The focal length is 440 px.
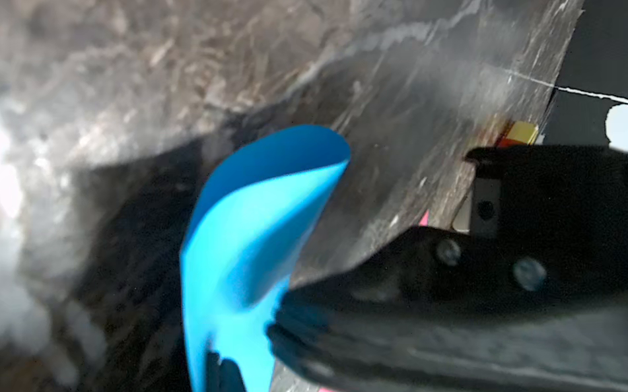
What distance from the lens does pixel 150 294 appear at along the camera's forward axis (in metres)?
0.08

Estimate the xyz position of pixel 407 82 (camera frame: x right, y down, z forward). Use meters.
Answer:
(0.029, -0.036, 0.154)

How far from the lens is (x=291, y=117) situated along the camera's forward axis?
3.82 inches

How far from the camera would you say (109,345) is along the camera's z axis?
74 millimetres

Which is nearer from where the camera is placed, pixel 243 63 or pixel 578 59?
pixel 243 63

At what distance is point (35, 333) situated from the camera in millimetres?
59

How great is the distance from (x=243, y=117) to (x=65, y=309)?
0.04 meters

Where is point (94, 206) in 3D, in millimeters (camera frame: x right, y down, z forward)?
(-31, 2, 59)

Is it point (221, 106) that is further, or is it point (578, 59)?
point (578, 59)

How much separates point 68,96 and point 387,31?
0.10 meters

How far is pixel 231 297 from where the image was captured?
8.2 cm

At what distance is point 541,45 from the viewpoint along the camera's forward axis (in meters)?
0.41

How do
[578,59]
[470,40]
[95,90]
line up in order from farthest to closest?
[578,59] → [470,40] → [95,90]

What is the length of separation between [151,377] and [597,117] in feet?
2.59

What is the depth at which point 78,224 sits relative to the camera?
0.06 metres

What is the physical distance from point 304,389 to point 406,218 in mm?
86

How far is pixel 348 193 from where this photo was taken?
0.484ft

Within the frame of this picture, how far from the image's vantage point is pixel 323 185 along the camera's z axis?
0.268 ft

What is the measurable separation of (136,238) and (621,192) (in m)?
0.11

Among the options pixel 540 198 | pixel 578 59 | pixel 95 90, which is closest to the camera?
pixel 95 90

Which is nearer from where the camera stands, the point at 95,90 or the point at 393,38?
the point at 95,90

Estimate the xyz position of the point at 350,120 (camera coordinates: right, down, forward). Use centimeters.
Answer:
(0.9, -2.0, 12.5)

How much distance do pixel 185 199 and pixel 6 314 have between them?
0.03 meters
